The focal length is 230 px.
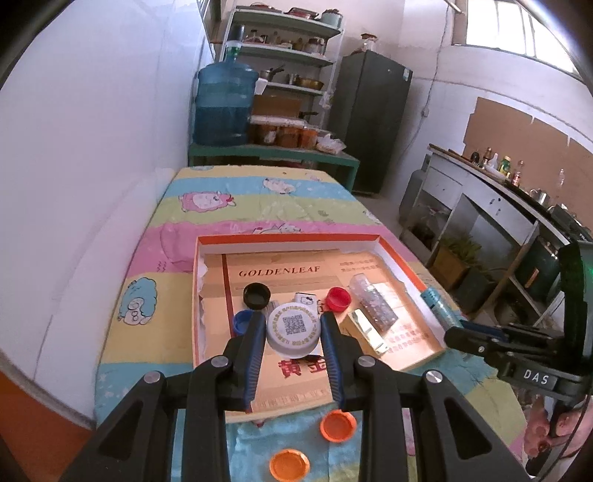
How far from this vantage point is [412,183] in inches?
62.19

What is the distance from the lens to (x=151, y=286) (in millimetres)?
243

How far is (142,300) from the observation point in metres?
0.223

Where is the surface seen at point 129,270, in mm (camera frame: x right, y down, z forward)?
(-231, 16, 260)

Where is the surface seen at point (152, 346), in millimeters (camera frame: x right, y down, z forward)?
(-142, 87, 184)

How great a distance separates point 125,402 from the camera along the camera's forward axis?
49 mm

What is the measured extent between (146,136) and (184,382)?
0.431m

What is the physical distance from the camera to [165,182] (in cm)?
48.7

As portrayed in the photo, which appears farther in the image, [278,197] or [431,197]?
[431,197]

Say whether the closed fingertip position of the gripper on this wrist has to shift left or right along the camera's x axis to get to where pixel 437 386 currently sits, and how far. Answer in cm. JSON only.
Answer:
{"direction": "right", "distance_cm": 5.1}

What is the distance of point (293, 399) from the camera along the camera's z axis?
0.575 feet

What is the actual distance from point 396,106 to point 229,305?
232.7cm

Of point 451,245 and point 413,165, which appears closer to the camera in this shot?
point 451,245

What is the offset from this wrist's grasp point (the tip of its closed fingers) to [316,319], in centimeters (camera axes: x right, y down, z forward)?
(1.3, -0.2, -1.0)

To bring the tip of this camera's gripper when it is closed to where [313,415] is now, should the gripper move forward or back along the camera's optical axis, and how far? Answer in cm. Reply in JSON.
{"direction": "forward", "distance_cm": 3.5}

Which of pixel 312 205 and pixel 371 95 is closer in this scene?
pixel 312 205

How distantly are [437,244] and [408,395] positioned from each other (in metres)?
1.474

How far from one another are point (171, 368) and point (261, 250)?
205 mm

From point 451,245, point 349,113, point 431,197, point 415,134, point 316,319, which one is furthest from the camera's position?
point 415,134

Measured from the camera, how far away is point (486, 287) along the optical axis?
901mm

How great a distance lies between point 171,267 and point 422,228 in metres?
1.631

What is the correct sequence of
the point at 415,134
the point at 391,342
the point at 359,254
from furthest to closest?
the point at 415,134 → the point at 359,254 → the point at 391,342

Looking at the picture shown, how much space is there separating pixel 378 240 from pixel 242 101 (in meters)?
0.848

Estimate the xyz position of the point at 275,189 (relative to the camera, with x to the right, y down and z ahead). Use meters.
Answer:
(-0.045, -0.174, 0.551)

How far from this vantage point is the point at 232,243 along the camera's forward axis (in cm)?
30.8

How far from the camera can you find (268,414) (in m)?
0.139

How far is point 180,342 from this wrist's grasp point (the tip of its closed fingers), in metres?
0.140
